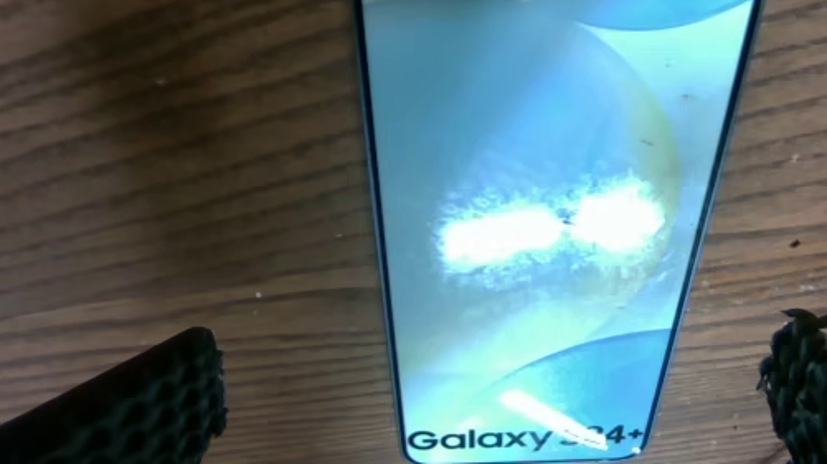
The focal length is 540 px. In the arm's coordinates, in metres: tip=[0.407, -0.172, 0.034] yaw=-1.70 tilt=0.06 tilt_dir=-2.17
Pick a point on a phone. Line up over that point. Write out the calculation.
Phone: pixel (553, 184)
Where the gripper would land: (469, 247)
Error right in the picture ≈ 0.019 m
Error up in the picture ≈ 0.018 m
Picture right, in the arm's axes = (cos(yaw), sin(yaw)) = (cos(-1.70), sin(-1.70)) = (-0.129, -0.992)
Picture up, in the arm's axes = (-sin(yaw), cos(yaw)) = (0.992, -0.129)
Move = error right × picture right + error up × picture up = 0.019 × (-0.129, -0.992) + 0.018 × (0.992, -0.129) = (0.015, -0.021) m
Goal = tip + move = (0.407, -0.172) + (0.015, -0.021) = (0.422, -0.193) m
Distance to move = √(0.015² + (-0.021)²) = 0.026 m
Already lined up (within 0.02 m)? 0.026 ≥ 0.02, so no
